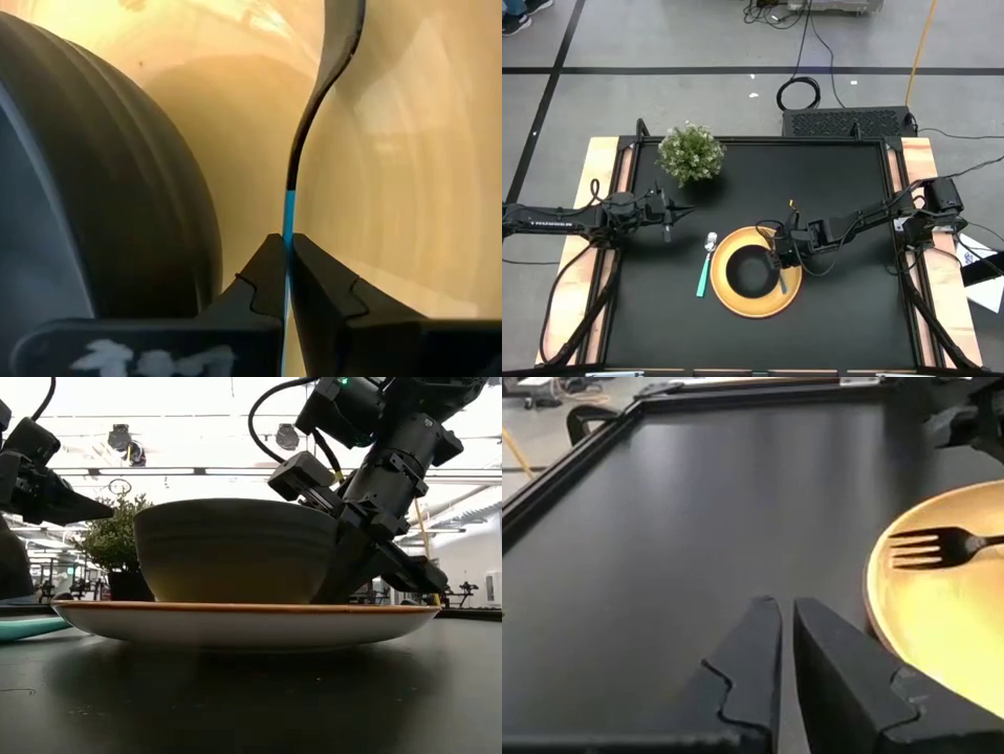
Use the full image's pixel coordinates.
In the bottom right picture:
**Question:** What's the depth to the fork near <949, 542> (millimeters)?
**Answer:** Around 350 mm.

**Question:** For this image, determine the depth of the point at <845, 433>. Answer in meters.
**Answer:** Around 0.572 m.

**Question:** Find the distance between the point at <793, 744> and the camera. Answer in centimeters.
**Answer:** Around 25.7 cm.

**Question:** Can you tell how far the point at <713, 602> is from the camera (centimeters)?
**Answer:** Around 35.8 cm.

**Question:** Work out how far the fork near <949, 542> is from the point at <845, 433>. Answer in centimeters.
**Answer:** Around 25.9 cm.

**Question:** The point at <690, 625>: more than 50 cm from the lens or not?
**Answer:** Nope.

